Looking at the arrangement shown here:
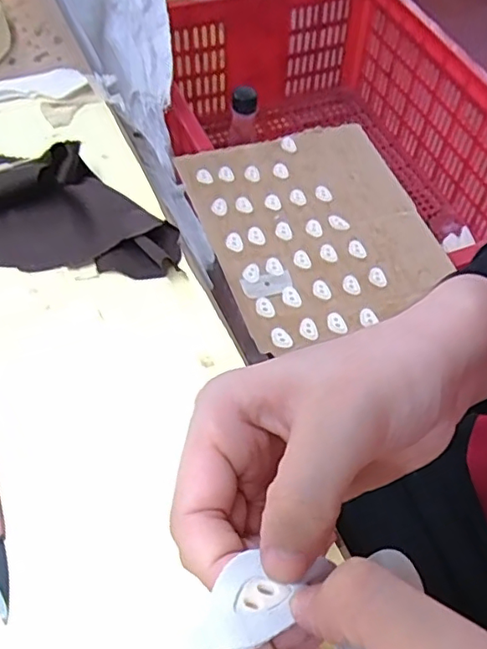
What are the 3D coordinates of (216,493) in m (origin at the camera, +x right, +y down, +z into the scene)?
(-0.008, 0.053, 0.170)

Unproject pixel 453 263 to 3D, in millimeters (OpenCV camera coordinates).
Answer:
(228, -59, 643)

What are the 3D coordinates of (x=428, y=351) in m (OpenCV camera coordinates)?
(0.058, 0.010, 0.181)

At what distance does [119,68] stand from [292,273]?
1.179 feet

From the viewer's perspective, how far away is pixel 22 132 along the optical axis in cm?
40.6

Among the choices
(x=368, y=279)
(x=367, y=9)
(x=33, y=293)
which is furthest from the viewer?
(x=367, y=9)

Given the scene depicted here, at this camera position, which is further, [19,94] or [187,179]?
[187,179]

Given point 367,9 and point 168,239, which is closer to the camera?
point 168,239

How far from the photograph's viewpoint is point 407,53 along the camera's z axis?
1.004 metres

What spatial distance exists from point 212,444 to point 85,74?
1.142 feet

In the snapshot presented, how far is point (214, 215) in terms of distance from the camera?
67.6 cm

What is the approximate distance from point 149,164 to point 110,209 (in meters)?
0.155

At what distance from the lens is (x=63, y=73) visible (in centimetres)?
44.8

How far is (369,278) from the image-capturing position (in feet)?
2.032

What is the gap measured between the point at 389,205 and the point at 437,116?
36.1cm

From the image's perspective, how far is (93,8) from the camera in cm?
77.6

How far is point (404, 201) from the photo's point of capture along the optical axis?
691 millimetres

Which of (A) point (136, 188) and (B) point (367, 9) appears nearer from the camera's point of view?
(A) point (136, 188)

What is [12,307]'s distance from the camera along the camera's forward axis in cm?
32.9

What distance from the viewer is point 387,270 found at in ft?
2.060

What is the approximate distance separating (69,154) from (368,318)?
0.334 meters

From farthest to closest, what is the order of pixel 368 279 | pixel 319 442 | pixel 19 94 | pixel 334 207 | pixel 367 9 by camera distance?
1. pixel 367 9
2. pixel 334 207
3. pixel 368 279
4. pixel 19 94
5. pixel 319 442
